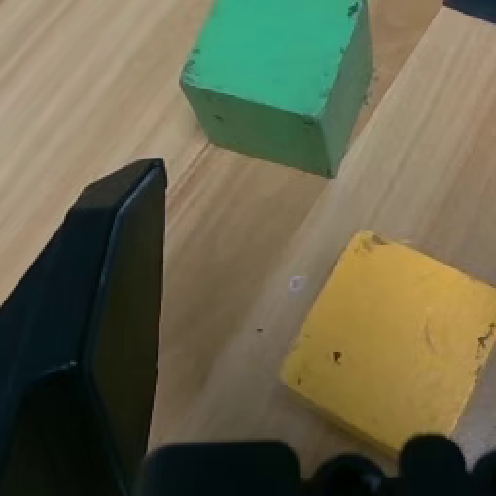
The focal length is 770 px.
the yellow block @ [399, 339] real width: 3.9 centimeters
